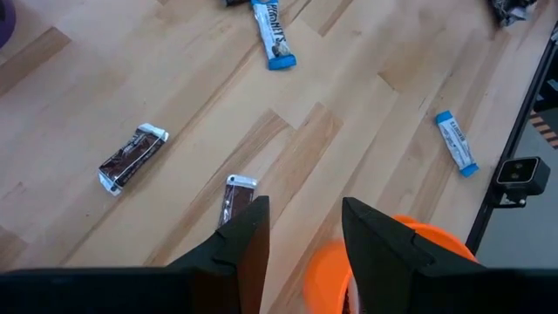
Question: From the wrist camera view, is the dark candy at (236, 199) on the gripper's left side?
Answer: yes

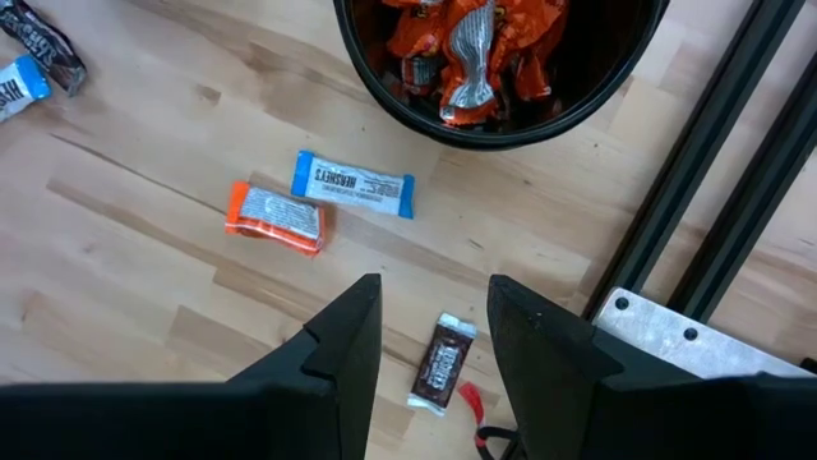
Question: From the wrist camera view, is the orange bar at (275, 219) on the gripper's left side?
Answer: yes

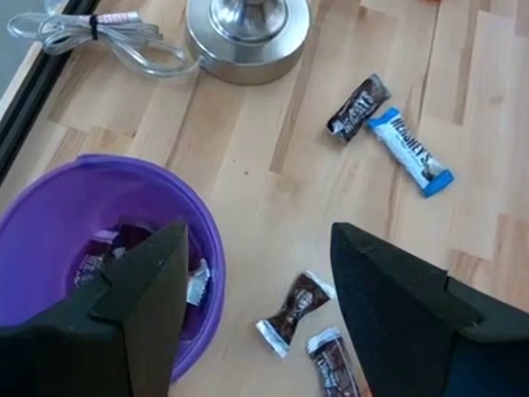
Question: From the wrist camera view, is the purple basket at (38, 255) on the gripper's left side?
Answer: yes

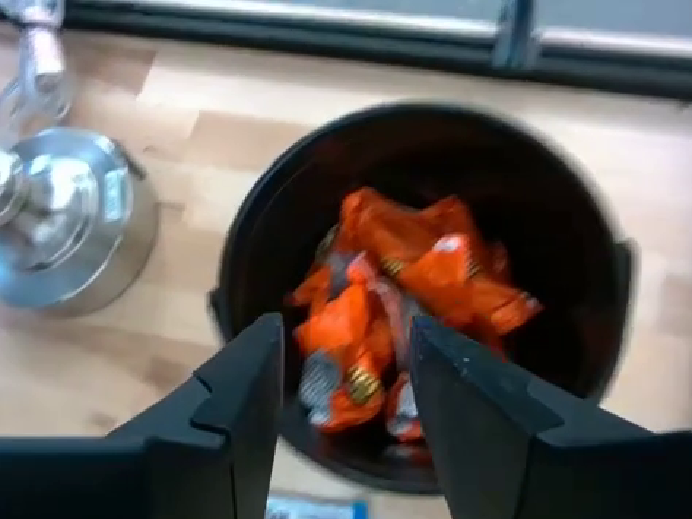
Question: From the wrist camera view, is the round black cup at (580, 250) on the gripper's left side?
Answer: no

